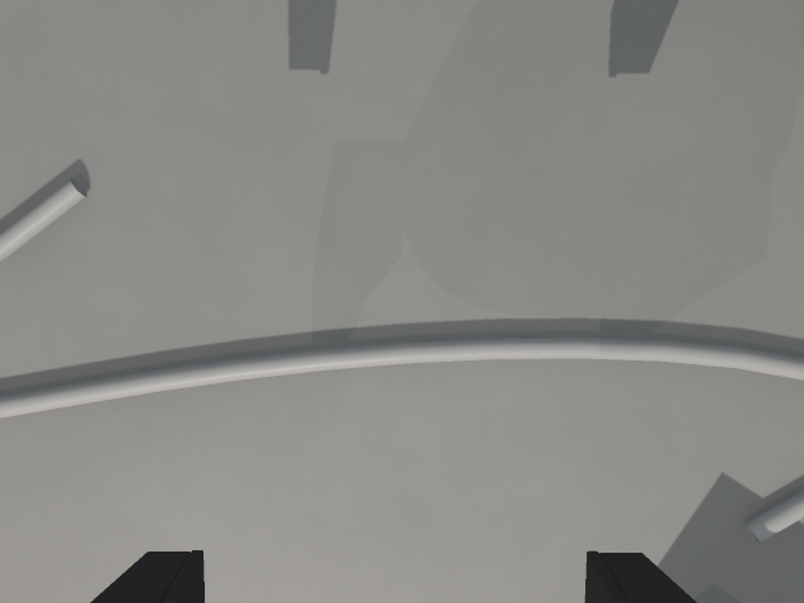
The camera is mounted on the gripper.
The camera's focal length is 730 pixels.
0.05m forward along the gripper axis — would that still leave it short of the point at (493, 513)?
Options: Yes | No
Yes
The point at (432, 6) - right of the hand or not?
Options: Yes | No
Yes
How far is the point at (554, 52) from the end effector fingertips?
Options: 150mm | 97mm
150mm
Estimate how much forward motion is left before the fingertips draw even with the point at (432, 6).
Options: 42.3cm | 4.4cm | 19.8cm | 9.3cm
9.3cm
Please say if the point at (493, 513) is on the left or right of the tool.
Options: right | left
right
